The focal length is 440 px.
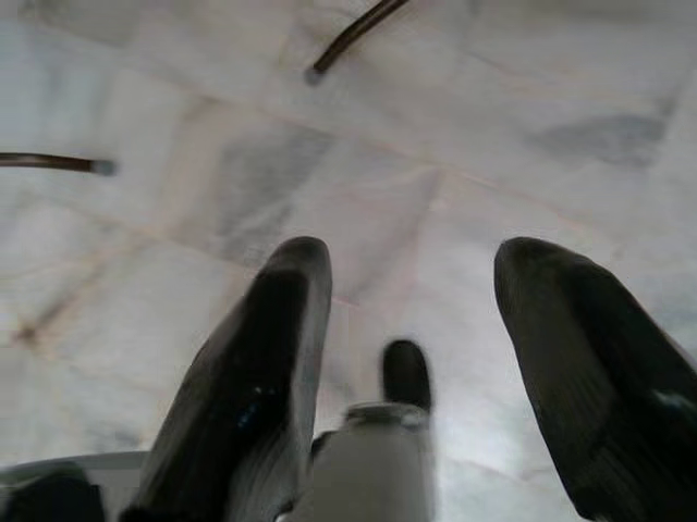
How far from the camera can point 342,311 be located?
653 mm

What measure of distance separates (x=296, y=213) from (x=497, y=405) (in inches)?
15.82

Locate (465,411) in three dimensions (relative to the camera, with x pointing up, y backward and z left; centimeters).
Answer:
(-21.7, -60.9, -16.3)

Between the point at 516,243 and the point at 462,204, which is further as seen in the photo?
the point at 462,204

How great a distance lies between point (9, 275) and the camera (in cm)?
77.3

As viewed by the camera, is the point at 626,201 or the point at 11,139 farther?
the point at 11,139

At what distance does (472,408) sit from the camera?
609mm

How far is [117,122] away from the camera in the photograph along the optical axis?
81.3 cm

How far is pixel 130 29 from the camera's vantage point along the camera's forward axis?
0.83 metres

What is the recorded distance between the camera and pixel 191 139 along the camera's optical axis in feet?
2.56

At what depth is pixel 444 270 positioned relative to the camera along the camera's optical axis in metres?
0.65

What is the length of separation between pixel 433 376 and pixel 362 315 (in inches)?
5.25

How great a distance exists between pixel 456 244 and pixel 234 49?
539 mm

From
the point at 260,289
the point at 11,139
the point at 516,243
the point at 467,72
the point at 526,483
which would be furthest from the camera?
the point at 11,139

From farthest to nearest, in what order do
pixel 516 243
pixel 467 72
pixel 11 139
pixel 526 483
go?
1. pixel 11 139
2. pixel 467 72
3. pixel 526 483
4. pixel 516 243

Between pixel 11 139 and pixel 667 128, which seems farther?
pixel 11 139

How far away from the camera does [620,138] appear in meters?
0.65

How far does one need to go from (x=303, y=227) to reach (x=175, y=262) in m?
0.22

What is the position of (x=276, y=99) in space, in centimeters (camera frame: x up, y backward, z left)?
(26.8, -75.1, 12.3)

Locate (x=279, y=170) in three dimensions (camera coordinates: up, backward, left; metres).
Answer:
(0.138, -0.707, 0.111)

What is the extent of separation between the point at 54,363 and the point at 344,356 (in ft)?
1.55

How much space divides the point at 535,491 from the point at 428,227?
386 millimetres

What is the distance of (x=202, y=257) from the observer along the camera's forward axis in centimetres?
69.9
